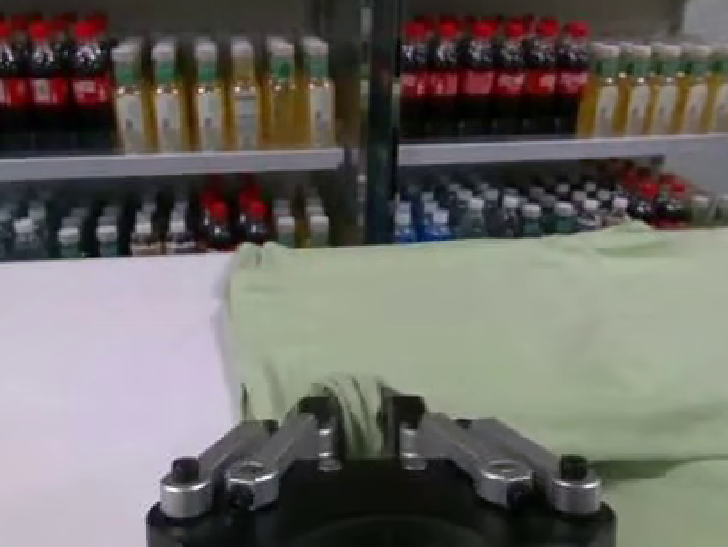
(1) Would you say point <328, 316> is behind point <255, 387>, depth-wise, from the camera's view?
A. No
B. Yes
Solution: B. Yes
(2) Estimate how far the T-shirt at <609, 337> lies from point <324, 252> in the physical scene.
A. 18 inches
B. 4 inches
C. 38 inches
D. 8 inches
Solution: D. 8 inches
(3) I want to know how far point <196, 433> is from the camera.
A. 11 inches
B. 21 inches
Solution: A. 11 inches
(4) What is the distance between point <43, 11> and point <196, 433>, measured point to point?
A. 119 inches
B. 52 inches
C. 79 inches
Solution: B. 52 inches
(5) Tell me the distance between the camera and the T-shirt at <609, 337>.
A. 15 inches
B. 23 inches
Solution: A. 15 inches
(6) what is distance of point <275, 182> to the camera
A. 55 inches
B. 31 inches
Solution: A. 55 inches
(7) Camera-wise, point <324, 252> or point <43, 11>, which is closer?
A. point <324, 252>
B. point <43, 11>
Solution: A. point <324, 252>
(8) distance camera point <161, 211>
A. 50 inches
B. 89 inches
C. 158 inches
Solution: A. 50 inches
